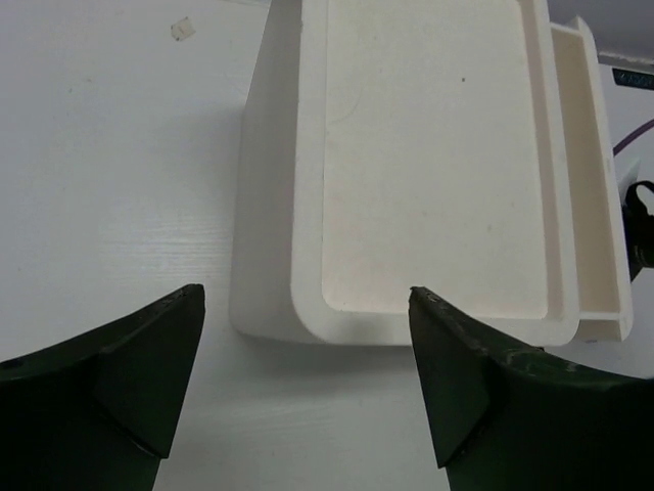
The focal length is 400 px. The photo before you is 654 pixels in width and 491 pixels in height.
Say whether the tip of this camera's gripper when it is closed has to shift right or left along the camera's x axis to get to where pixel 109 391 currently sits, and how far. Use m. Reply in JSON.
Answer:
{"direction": "left", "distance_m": 0.039}

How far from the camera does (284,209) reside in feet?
0.654

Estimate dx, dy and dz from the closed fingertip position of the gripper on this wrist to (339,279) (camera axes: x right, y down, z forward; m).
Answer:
(0.016, -0.001, 0.062)

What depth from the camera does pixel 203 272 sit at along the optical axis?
0.428 metres

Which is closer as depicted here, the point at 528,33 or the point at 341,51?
the point at 341,51

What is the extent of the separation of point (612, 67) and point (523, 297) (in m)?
0.692

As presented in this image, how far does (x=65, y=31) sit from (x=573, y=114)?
0.516 meters

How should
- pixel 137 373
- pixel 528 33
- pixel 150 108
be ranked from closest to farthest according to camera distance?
pixel 137 373 < pixel 528 33 < pixel 150 108

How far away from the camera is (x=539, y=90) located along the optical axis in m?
0.281

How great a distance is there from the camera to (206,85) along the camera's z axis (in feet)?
1.535

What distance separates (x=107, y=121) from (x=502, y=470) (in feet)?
1.555

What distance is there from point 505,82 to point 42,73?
448 millimetres

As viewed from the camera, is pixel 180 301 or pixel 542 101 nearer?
pixel 180 301

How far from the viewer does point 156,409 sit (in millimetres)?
108

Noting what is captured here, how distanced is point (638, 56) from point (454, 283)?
2.632 ft

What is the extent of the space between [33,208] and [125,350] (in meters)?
0.388

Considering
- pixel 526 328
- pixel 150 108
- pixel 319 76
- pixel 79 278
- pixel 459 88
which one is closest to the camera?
pixel 319 76

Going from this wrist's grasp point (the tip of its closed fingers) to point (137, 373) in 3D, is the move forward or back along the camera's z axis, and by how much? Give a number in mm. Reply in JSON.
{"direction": "back", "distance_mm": 52}

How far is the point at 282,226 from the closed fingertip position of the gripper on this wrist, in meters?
0.060

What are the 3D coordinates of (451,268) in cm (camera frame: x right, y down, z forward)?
(7.8, 1.1, 23.6)

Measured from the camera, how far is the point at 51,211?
39.5 cm

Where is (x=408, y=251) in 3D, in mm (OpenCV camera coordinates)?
(51, 1, 229)

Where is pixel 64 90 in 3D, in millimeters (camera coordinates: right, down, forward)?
(-269, -168, 420)

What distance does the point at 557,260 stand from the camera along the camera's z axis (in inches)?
10.00

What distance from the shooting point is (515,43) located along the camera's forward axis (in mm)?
288

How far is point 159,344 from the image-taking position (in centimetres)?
11.0

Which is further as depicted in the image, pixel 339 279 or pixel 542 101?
pixel 542 101
